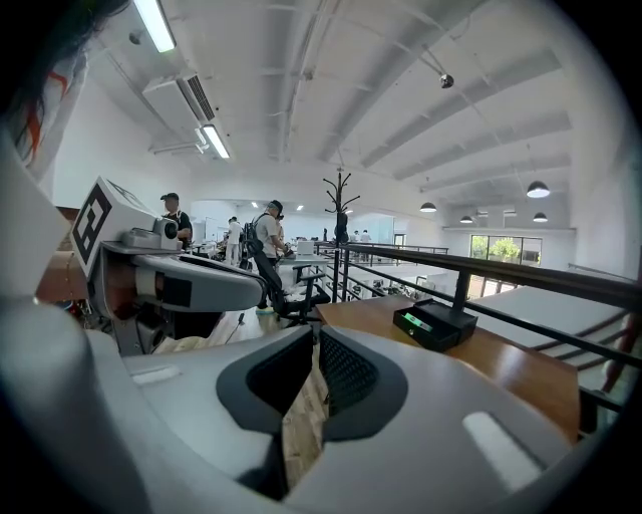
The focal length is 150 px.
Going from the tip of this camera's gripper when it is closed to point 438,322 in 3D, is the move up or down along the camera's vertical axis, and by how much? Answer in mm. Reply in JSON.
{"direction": "down", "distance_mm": 209}

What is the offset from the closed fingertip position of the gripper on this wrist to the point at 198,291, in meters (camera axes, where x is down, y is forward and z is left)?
(-0.027, -0.019, 0.078)

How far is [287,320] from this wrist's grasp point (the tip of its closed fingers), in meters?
1.996

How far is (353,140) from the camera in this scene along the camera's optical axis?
3.162 metres

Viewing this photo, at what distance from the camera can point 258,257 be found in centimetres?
144.0

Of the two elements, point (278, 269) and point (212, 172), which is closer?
point (278, 269)

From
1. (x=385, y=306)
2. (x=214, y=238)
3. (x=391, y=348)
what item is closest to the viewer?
(x=391, y=348)

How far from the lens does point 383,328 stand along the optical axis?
0.539 m

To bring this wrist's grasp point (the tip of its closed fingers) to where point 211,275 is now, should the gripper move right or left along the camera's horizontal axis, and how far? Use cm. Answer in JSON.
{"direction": "left", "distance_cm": 7.0}

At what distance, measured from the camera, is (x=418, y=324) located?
1.453 feet

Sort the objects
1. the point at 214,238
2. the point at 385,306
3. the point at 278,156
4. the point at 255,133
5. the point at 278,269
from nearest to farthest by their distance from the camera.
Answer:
1. the point at 385,306
2. the point at 278,269
3. the point at 255,133
4. the point at 278,156
5. the point at 214,238

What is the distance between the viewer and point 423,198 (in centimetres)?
507.2

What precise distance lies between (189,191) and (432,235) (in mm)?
8679

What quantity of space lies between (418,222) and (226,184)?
264.14 inches

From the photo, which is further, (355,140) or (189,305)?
(355,140)

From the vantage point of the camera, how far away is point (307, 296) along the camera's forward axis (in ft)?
4.627

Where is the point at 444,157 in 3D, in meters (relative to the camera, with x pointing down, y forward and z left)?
(-2.632, 3.002, -3.419)

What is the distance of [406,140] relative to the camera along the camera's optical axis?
9.126 feet

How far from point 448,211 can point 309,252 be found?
6.445m

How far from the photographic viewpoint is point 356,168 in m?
4.311

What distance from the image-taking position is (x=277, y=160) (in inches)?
150.63

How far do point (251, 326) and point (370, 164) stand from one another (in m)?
4.850

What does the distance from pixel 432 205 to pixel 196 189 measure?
6790 millimetres

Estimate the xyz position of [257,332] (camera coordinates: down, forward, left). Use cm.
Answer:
(91.6, 157.3, 71.6)

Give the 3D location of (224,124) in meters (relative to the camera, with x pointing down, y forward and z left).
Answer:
(-2.635, 2.234, 1.940)

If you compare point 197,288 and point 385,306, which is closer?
point 197,288

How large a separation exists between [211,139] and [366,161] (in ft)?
13.179
